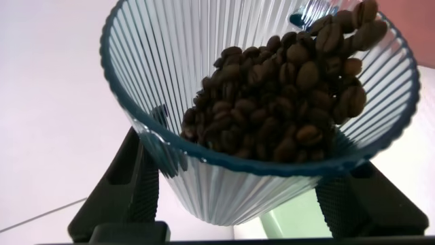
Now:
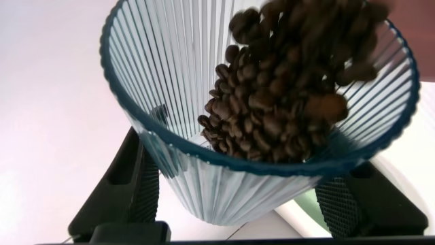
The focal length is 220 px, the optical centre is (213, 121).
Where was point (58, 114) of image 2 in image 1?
[44, 79]
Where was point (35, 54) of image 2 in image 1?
[45, 10]
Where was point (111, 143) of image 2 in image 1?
[89, 129]
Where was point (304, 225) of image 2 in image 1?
out of view
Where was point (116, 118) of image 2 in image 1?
[104, 102]
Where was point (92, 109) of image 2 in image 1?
[81, 85]
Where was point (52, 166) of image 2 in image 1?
[14, 134]
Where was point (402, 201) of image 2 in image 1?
on the gripper
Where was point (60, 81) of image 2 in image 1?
[60, 45]
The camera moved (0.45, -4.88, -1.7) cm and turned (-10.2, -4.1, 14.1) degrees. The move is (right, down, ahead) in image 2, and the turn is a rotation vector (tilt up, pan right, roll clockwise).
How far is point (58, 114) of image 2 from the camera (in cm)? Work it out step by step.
In image 1: (44, 79)
Lens distortion: small
With the camera's turn undone = (44, 79) rotated by (10.2, 4.1, -14.1) degrees = (53, 81)
Shift in y = 81 - 114 = -33 px
Pixels from centre = 81 - 121 = -40 px
Depth = (focal length · move down - pixels from centre · move ahead) / shift = (220 · (-4.88) - (-40) · (-1.7)) / (-33) = (-1073.6 - 68) / (-33) = -1141.6 / (-33) = 34.6 cm
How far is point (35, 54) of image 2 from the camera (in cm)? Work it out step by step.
In image 1: (45, 10)
Lens distortion: small
With the camera's turn undone = (45, 10) rotated by (10.2, 4.1, -14.1) degrees = (28, 11)
Shift in y = 11 - 54 = -43 px
Pixels from centre = 11 - 121 = -110 px
Depth = (focal length · move down - pixels from centre · move ahead) / shift = (220 · (-4.88) - (-110) · (-1.7)) / (-43) = (-1073.6 - 187) / (-43) = -1260.6 / (-43) = 29.3 cm
